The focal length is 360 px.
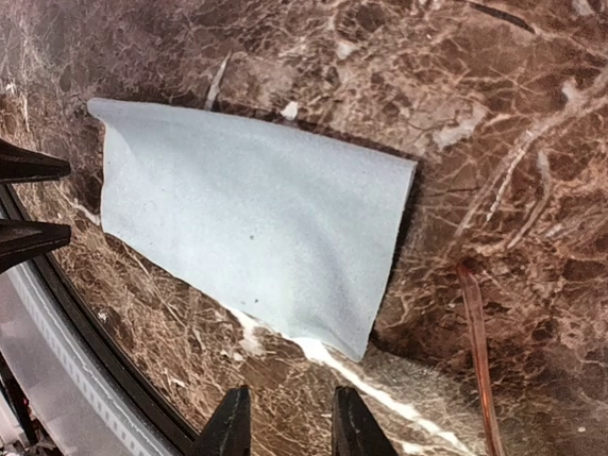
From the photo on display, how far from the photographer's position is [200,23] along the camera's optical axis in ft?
0.368

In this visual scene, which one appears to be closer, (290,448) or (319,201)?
(319,201)

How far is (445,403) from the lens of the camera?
0.337 feet

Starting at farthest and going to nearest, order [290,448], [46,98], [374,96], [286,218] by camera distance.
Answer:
[46,98]
[290,448]
[286,218]
[374,96]

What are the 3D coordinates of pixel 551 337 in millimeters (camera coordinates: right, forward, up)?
(69, 82, -31)

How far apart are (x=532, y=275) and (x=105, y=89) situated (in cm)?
18.4

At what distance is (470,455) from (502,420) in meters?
0.020

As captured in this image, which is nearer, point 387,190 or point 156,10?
point 387,190

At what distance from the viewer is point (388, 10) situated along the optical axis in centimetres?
8.3

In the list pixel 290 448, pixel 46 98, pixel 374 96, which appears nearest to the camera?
pixel 374 96

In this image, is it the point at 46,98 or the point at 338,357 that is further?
the point at 46,98

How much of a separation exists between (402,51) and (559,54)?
0.041m

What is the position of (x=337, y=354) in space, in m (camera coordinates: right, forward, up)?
(0.011, 0.118, -0.043)

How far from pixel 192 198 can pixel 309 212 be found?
4.9cm

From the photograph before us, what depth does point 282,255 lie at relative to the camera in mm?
118

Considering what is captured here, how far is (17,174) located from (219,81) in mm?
98

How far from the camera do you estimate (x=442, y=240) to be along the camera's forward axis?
0.303 ft

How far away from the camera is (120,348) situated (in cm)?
20.0

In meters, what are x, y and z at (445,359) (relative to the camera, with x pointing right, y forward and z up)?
(0.043, 0.100, -0.040)

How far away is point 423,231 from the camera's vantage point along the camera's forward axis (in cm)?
9.5

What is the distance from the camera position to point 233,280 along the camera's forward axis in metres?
0.131

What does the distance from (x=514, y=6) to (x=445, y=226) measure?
60mm

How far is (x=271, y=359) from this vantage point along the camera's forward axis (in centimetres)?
13.4
